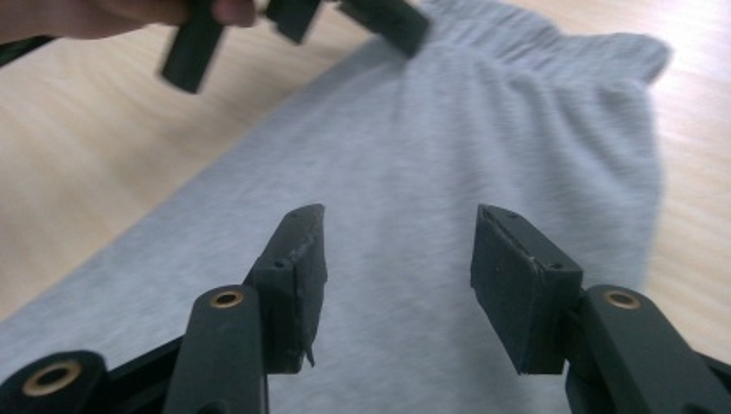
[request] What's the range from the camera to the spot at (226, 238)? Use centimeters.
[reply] 20.0 centimeters
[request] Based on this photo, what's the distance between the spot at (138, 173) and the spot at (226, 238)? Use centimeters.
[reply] 8.9 centimeters
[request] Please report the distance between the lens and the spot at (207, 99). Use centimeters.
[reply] 27.0 centimeters
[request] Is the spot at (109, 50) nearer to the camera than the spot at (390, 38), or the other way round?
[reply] The spot at (390, 38)
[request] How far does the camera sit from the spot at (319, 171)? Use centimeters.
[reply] 21.7 centimeters
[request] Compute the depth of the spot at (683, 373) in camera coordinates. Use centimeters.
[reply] 5.1 centimeters
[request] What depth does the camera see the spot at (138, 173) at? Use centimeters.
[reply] 23.8 centimeters
